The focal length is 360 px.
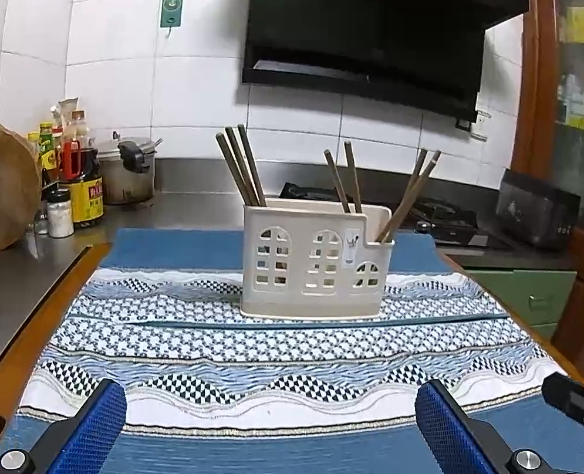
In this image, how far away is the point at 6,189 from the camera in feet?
1.91

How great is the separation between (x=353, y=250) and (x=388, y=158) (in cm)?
98.2

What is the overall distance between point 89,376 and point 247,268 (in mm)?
226

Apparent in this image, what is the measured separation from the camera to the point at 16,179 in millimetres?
583

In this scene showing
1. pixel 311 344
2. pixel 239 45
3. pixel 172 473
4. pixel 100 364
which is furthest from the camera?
pixel 239 45

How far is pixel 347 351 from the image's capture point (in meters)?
0.41

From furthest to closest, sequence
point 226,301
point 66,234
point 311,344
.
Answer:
point 66,234, point 226,301, point 311,344

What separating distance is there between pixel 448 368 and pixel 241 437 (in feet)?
0.86

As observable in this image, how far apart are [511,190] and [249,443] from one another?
125.5cm

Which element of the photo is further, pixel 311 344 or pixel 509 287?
pixel 509 287

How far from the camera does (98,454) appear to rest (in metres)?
0.08

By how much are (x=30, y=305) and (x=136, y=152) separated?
20.29 inches

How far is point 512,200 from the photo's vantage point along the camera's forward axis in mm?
1131

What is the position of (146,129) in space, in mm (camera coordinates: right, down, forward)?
(-485, -378, 1126)

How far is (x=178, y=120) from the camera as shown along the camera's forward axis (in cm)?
114.2

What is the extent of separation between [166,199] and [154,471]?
96.8 centimetres

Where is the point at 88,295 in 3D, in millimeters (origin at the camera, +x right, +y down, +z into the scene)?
(-292, 78, 458)

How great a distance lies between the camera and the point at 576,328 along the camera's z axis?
103.3 cm

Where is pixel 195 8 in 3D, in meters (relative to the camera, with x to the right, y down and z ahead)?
(-0.306, -0.786, 1.020)

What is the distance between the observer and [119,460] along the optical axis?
228mm

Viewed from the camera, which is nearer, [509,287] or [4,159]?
[4,159]

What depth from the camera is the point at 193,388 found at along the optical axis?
1.066 ft

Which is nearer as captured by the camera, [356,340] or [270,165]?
[356,340]
